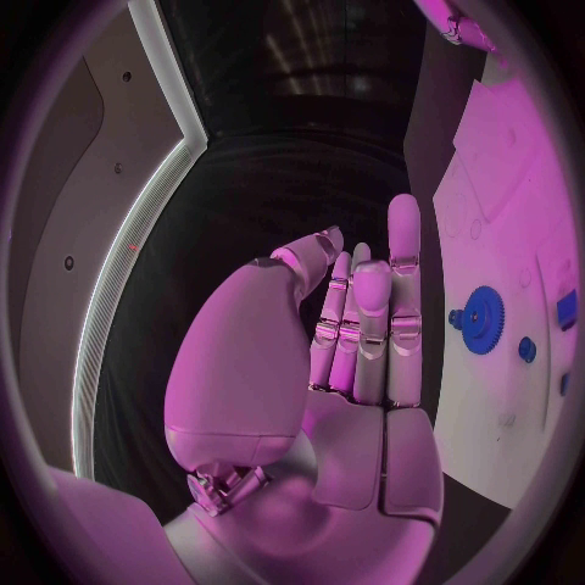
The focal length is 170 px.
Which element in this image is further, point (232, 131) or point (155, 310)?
point (232, 131)

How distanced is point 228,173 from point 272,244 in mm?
580

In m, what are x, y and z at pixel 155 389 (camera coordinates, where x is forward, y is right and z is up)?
(0.559, -0.644, -0.354)

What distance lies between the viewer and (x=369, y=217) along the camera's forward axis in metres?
0.593

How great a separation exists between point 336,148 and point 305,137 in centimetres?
22.5

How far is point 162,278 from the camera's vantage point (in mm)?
727

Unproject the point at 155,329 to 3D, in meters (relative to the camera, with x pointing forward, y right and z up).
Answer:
(0.645, -0.690, -0.142)

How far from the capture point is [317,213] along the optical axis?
639mm

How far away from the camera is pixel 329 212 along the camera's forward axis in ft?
2.073

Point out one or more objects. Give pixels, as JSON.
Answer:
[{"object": "blue gear", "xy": [482, 319]}]

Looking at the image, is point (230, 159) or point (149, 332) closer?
point (149, 332)

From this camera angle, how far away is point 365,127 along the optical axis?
0.797 metres

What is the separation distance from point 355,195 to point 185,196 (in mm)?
1049

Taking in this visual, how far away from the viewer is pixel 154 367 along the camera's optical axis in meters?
0.590

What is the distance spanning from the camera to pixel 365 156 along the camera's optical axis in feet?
2.364

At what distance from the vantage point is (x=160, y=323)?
64.9 cm

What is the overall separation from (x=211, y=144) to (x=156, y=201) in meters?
0.605
